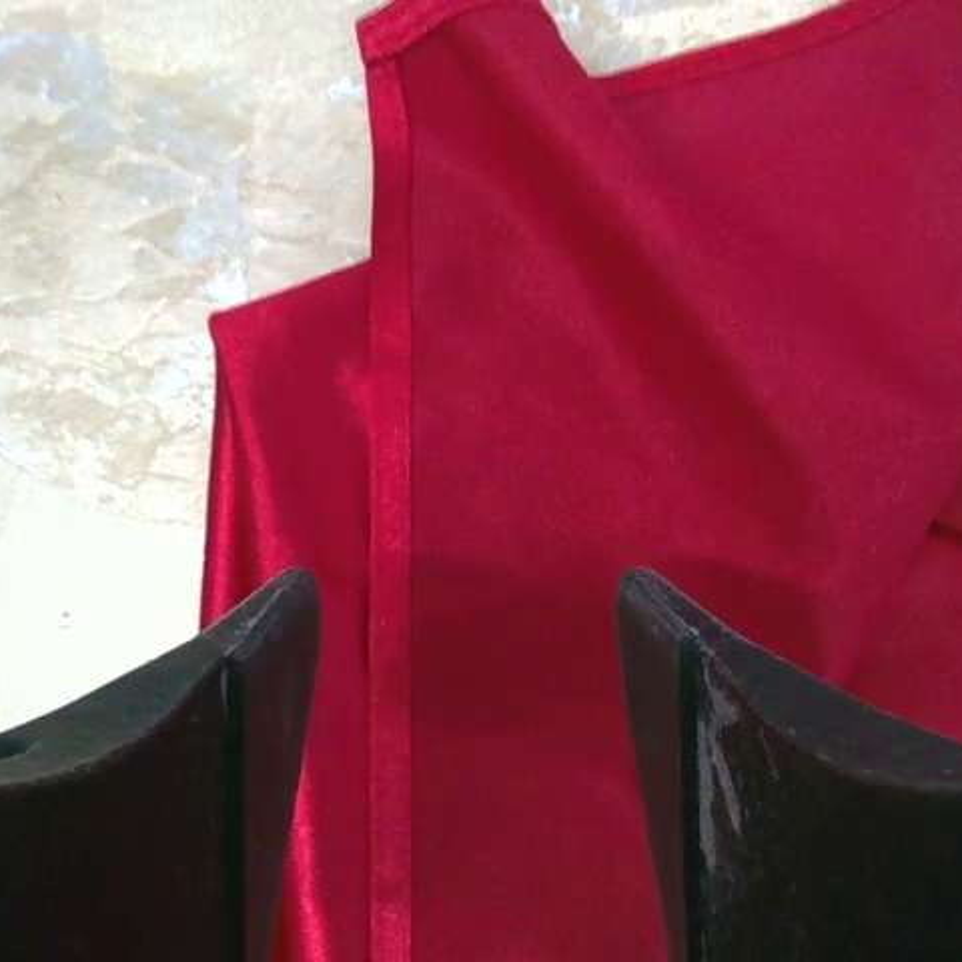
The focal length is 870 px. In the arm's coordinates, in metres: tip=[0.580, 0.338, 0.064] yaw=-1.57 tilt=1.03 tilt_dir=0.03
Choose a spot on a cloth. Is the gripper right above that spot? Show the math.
Cloth: pixel (716, 349)
Spot straight below the gripper: (476, 589)
Offset right in the picture ≈ 0.046 m
Offset up in the picture ≈ 0.044 m
Picture right, in the arm's axes = (cos(yaw), sin(yaw)) = (cos(-1.57), sin(-1.57)) = (0.001, -1.000)
Picture up, in the arm's axes = (-sin(yaw), cos(yaw)) = (1.000, 0.001)
Move = offset right × picture right + offset up × picture up = 0.046 × (0.001, -1.000) + 0.044 × (1.000, 0.001) = (0.044, -0.046) m
New position = tip + move = (0.580, 0.338) + (0.044, -0.046) = (0.624, 0.292) m
Length of the move = √(0.044² + (-0.046)²) = 0.064 m
Lined up (within 0.02 m)? 0.064 ≥ 0.02, so no
